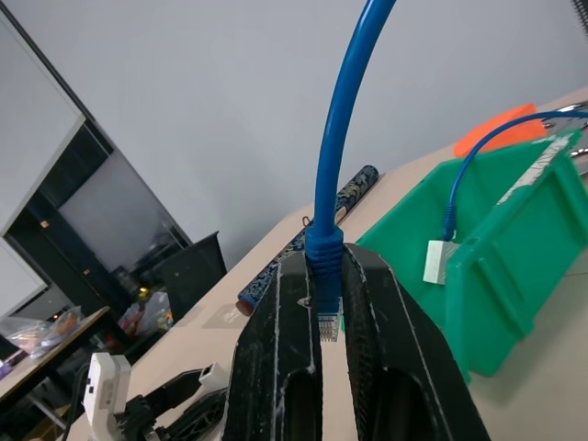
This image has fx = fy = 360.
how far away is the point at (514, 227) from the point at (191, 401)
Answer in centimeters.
34.7 cm
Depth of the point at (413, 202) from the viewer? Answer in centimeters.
30.8 cm
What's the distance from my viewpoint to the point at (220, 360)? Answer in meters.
0.448 m
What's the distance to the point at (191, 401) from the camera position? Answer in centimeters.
38.1 cm
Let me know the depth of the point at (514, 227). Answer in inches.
8.2 in
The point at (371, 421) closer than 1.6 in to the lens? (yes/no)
No
